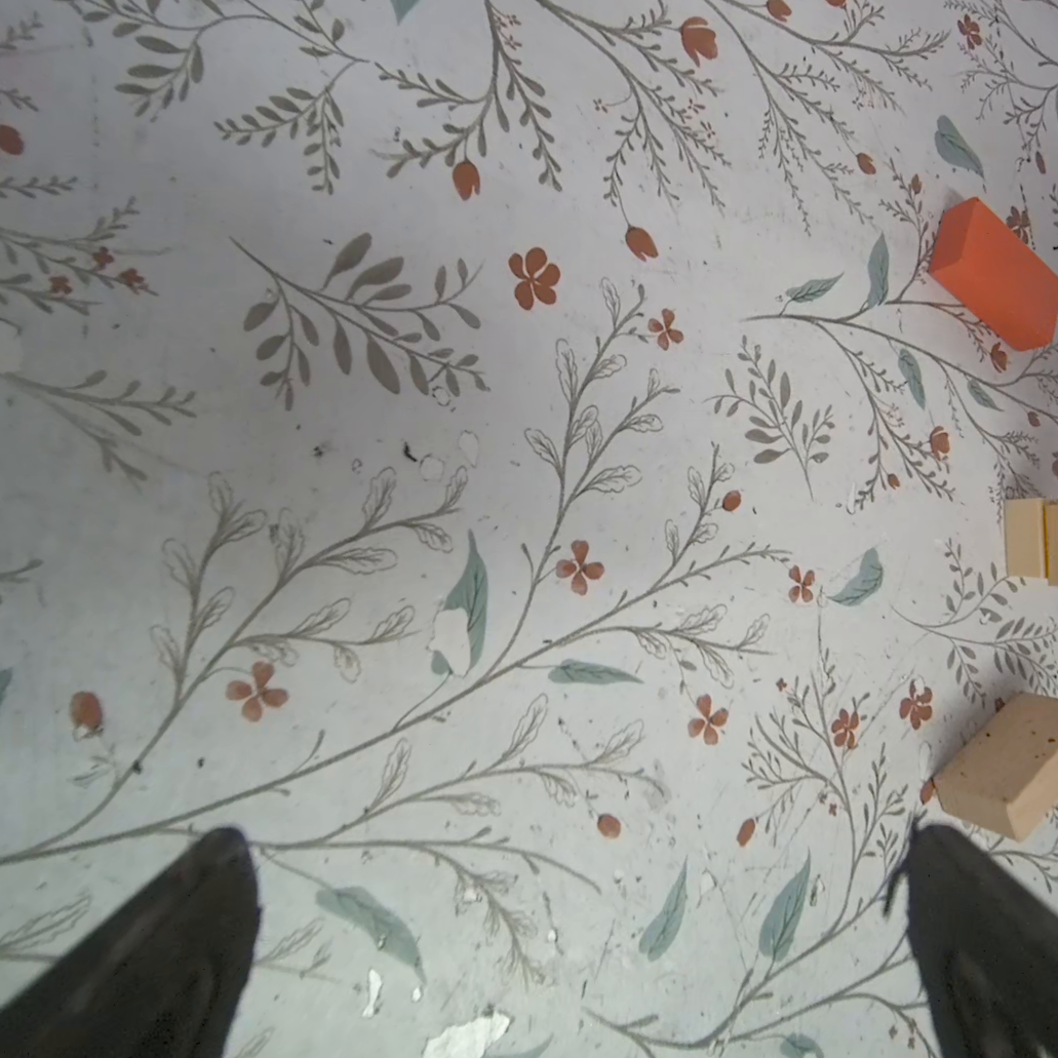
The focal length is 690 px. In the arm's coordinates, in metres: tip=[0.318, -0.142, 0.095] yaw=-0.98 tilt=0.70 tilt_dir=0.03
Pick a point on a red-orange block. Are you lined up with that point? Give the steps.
Red-orange block: pixel (986, 263)
Spot straight below the gripper: (433, 723)
Gap right in the image ≈ 0.210 m
Gap up in the image ≈ 0.147 m
Image right, in the arm's axes = (cos(yaw), sin(yaw)) = (cos(-0.98), sin(-0.98)) = (0.557, -0.830)
Image up, in the arm's axes = (-sin(yaw), cos(yaw)) = (0.830, 0.557)
Move = gap right * image right + gap up * image up = 0.210 * (0.557, -0.830) + 0.147 * (0.830, 0.557) = (0.239, -0.092) m
Goal = tip + move = (0.318, -0.142) + (0.239, -0.092) = (0.557, -0.234) m
Distance to move = sqrt(0.239^2 + (-0.092)^2) = 0.256 m
Lined up (within 0.02 m)? 0.256 >= 0.02, so no
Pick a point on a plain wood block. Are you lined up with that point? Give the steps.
Plain wood block: pixel (1013, 772)
Spot straight below the gripper: (433, 723)
Gap right in the image ≈ 0.199 m
Gap up in the image ≈ -0.031 m
Image right, in the arm's axes = (cos(yaw), sin(yaw)) = (cos(-0.98), sin(-0.98)) = (0.557, -0.830)
Image up, in the arm's axes = (-sin(yaw), cos(yaw)) = (0.830, 0.557)
Move = gap right * image right + gap up * image up = 0.199 * (0.557, -0.830) + (-0.031) * (0.830, 0.557) = (0.085, -0.182) m
Goal = tip + move = (0.318, -0.142) + (0.085, -0.182) = (0.403, -0.324) m
Distance to move = sqrt(0.085^2 + (-0.182)^2) = 0.201 m
Lined up (within 0.02 m)? 0.201 >= 0.02, so no
